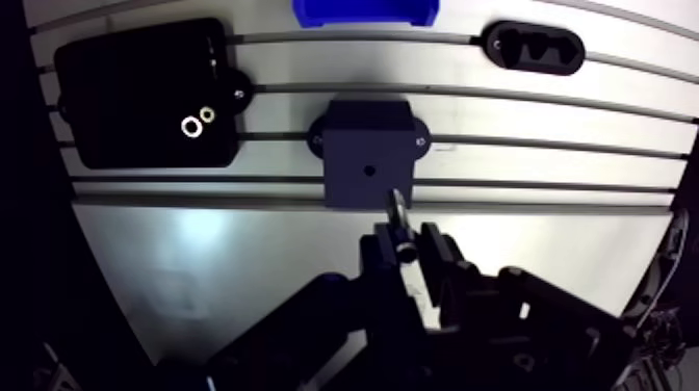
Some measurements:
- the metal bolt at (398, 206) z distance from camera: 19cm
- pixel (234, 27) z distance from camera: 33cm
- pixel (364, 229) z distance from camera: 44cm
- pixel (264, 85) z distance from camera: 37cm
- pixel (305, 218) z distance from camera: 43cm
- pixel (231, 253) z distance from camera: 47cm
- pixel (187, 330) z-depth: 57cm
